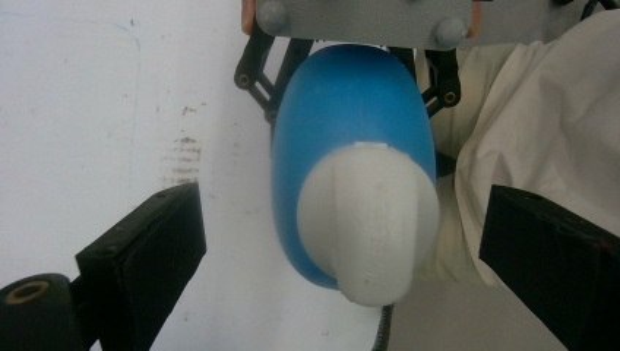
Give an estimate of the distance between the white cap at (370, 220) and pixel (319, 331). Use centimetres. About 35.0 centimetres.
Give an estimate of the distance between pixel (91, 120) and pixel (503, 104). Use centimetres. About 52.5 centimetres.
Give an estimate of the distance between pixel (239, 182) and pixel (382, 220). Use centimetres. About 30.9 centimetres.
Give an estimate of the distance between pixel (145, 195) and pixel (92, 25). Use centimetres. About 19.8 centimetres.
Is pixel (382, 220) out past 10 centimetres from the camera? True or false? False.
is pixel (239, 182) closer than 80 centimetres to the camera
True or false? True.
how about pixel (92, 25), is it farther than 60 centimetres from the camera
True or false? False.
